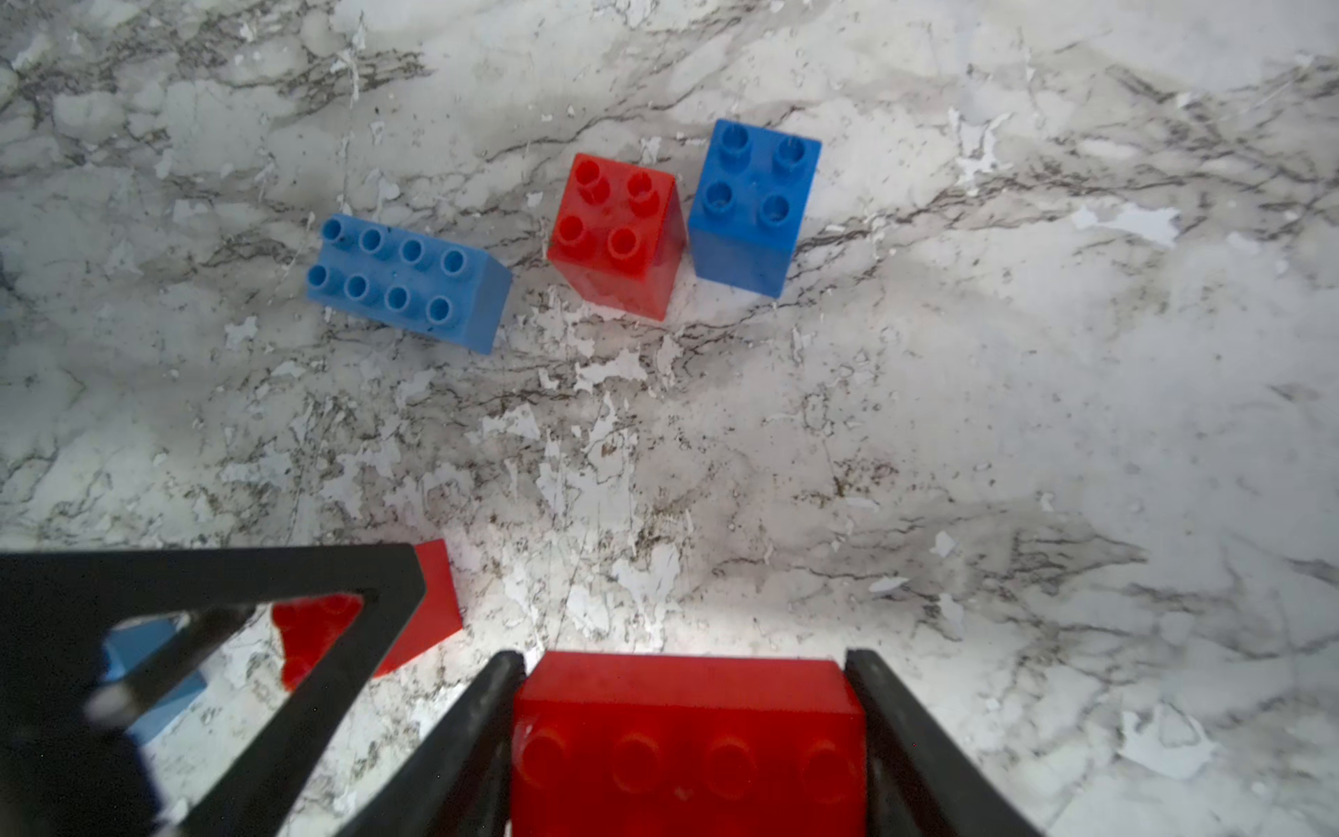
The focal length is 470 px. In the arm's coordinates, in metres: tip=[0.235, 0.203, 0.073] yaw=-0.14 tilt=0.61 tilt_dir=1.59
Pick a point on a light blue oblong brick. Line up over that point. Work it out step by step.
Light blue oblong brick: at (406, 284)
Spot straight below the gripper: (676, 684)
Error right in the picture ≈ -0.101 m
Error up in the picture ≈ 0.102 m
Picture right, in the arm's axes = (cos(yaw), sin(yaw)) = (cos(-0.14), sin(-0.14)) = (0.990, -0.140)
Picture up, in the arm's axes = (-sin(yaw), cos(yaw)) = (0.140, 0.990)
Move = error right * picture right + error up * picture up = -0.101 * (0.990, -0.140) + 0.102 * (0.140, 0.990) = (-0.086, 0.115) m
Target = tip + move = (0.235, 0.203) + (-0.086, 0.115) = (0.149, 0.318) m
Length of the move = sqrt((-0.086)^2 + 0.115^2) = 0.144 m
Already lined up (within 0.02 m)? 0.144 >= 0.02, so no
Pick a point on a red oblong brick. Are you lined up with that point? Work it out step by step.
Red oblong brick: at (688, 730)
Spot straight below the gripper: (676, 684)
Error right in the picture ≈ 0.004 m
Error up in the picture ≈ 0.005 m (measured in the arm's xy plane; from this camera angle, the point appears below the landing spot)
Picture right, in the arm's axes = (cos(yaw), sin(yaw)) = (cos(-0.14), sin(-0.14)) = (0.990, -0.140)
Picture up, in the arm's axes = (-sin(yaw), cos(yaw)) = (0.140, 0.990)
Move = error right * picture right + error up * picture up = 0.004 * (0.990, -0.140) + 0.005 * (0.140, 0.990) = (0.005, 0.004) m
Target = tip + move = (0.235, 0.203) + (0.005, 0.004) = (0.240, 0.207) m
Length of the move = sqrt(0.005^2 + 0.004^2) = 0.006 m
Lined up (within 0.02 m)? 0.006 < 0.02, so yes
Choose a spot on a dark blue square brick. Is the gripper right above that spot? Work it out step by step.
Dark blue square brick: at (754, 204)
Spot straight below the gripper: (676, 684)
Error right in the picture ≈ 0.019 m
Error up in the picture ≈ 0.112 m
Picture right, in the arm's axes = (cos(yaw), sin(yaw)) = (cos(-0.14), sin(-0.14)) = (0.990, -0.140)
Picture up, in the arm's axes = (-sin(yaw), cos(yaw)) = (0.140, 0.990)
Move = error right * picture right + error up * picture up = 0.019 * (0.990, -0.140) + 0.112 * (0.140, 0.990) = (0.034, 0.108) m
Target = tip + move = (0.235, 0.203) + (0.034, 0.108) = (0.269, 0.311) m
Length of the move = sqrt(0.034^2 + 0.108^2) = 0.113 m
Lined up (within 0.02 m)? 0.113 >= 0.02, so no
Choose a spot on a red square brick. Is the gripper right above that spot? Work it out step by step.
Red square brick: at (615, 231)
Spot straight below the gripper: (676, 684)
Error right in the picture ≈ -0.021 m
Error up in the picture ≈ 0.104 m
Picture right, in the arm's axes = (cos(yaw), sin(yaw)) = (cos(-0.14), sin(-0.14)) = (0.990, -0.140)
Picture up, in the arm's axes = (-sin(yaw), cos(yaw)) = (0.140, 0.990)
Move = error right * picture right + error up * picture up = -0.021 * (0.990, -0.140) + 0.104 * (0.140, 0.990) = (-0.006, 0.106) m
Target = tip + move = (0.235, 0.203) + (-0.006, 0.106) = (0.229, 0.309) m
Length of the move = sqrt((-0.006)^2 + 0.106^2) = 0.106 m
Lined up (within 0.02 m)? 0.106 >= 0.02, so no
